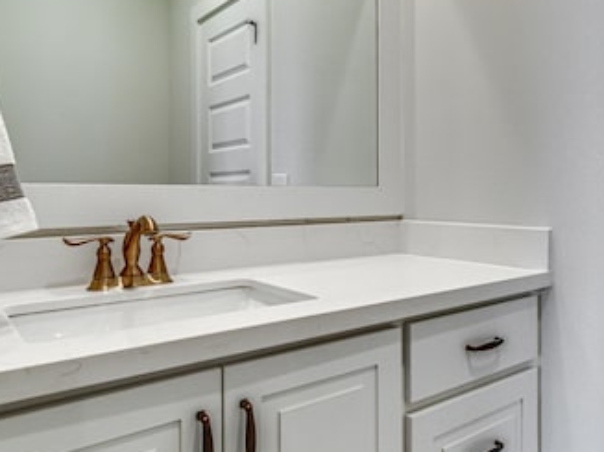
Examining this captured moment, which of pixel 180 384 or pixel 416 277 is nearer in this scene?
pixel 180 384

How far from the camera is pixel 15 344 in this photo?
77 centimetres

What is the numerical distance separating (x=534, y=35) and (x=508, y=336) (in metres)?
0.69

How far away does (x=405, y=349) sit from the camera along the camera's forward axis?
975mm

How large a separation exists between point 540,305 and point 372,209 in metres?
0.55

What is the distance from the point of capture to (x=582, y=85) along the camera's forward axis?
1082mm

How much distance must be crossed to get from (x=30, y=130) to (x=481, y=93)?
3.25ft

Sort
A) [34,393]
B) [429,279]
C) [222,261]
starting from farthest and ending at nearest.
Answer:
[222,261] → [429,279] → [34,393]

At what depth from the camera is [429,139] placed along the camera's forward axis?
4.98ft

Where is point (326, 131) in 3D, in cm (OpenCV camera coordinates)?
(7, -26, 152)

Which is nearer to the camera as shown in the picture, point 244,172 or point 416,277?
point 416,277

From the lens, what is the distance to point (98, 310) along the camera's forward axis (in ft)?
3.55

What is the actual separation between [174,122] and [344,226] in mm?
516

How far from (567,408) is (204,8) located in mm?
1230

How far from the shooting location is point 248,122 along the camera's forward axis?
1.39 meters

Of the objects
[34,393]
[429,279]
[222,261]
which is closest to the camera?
[34,393]

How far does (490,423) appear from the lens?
110 centimetres

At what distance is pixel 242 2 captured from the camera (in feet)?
4.53

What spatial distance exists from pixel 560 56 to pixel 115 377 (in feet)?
3.44

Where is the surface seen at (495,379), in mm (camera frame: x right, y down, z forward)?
(408, 321, 1119)

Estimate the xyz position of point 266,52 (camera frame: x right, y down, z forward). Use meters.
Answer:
(-0.08, -0.44, 1.42)

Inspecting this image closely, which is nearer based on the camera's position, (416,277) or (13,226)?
(13,226)

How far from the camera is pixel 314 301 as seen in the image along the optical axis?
37.0 inches
